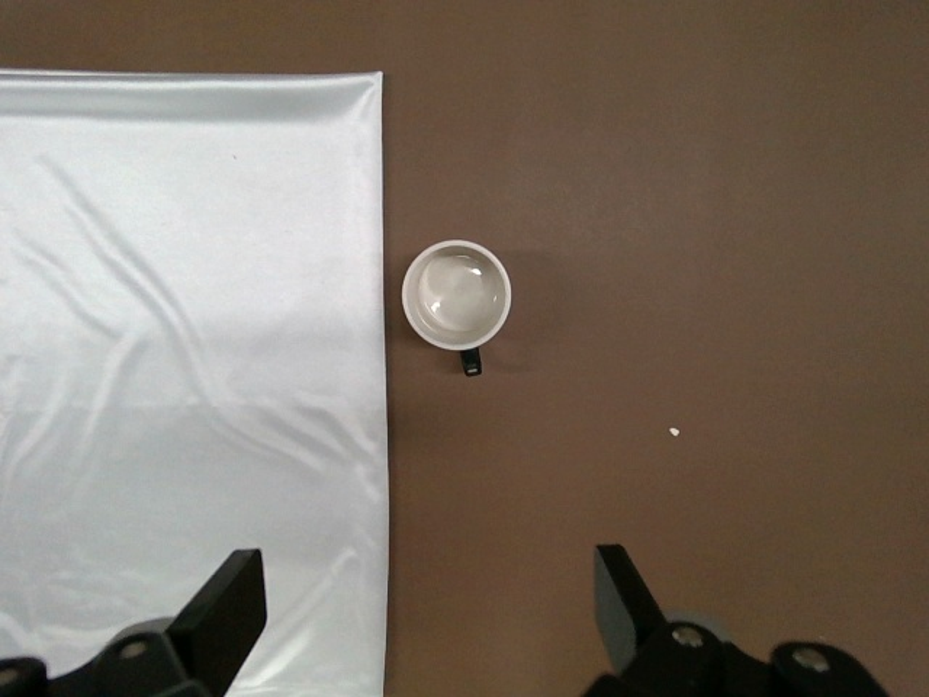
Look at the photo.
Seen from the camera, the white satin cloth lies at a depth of 0.585 m.
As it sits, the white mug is 0.055 m tall.
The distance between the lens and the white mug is 0.568 m.
